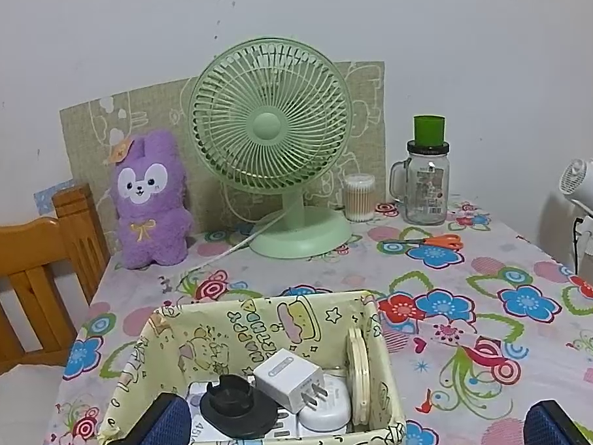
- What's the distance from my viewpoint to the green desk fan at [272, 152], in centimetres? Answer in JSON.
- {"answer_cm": 48.6}
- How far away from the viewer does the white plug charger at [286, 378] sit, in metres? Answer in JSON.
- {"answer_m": 0.316}
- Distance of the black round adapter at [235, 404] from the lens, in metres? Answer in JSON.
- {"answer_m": 0.301}
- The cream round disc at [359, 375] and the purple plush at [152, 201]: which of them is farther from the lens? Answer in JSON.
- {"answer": "purple plush"}
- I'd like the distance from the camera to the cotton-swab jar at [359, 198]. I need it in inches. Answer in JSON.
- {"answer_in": 27.8}
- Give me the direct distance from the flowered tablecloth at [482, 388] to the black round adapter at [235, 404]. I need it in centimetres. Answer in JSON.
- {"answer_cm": 23.0}
